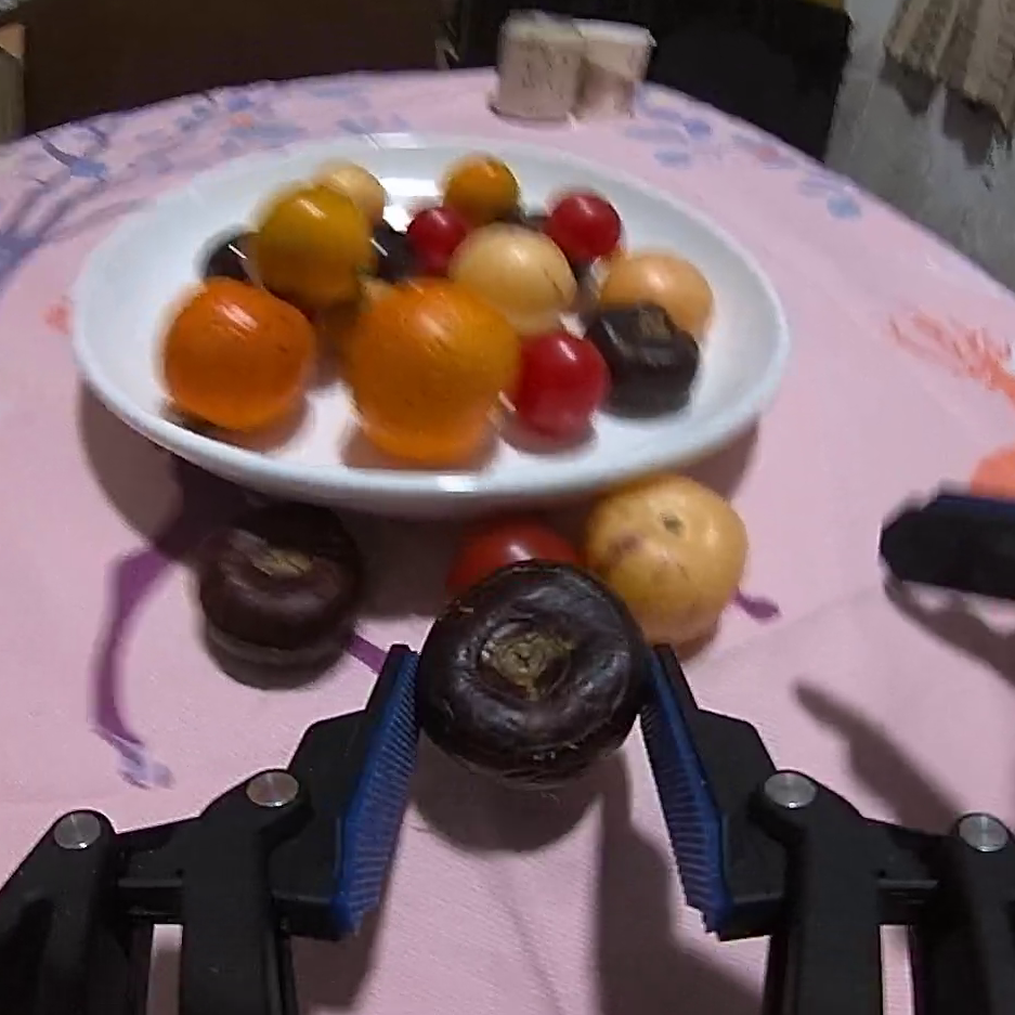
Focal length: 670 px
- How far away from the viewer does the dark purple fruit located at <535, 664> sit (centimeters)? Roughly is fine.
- It's roughly 11 centimeters from the lens.
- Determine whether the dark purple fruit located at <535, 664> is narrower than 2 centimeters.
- No.
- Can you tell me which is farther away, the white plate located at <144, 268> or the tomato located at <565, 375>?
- The white plate is further.
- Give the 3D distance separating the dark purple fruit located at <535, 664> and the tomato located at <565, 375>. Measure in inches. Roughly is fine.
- The distance is about 4 inches.
